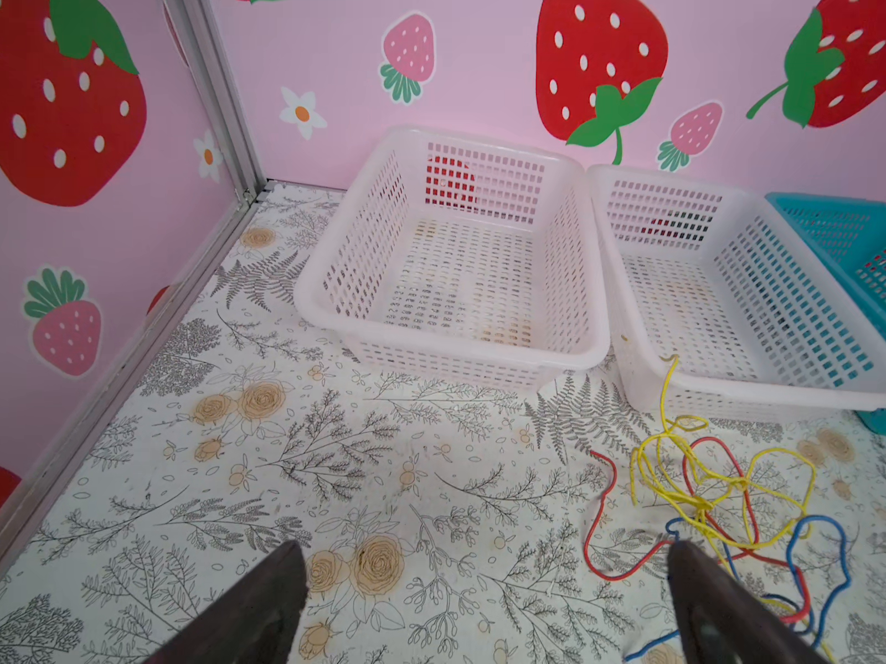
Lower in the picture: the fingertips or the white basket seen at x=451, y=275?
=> The fingertips.
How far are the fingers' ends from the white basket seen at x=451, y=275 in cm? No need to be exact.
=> Around 42cm.
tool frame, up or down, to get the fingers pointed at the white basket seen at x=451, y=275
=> Down.
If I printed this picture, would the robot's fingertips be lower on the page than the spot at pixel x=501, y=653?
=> No.
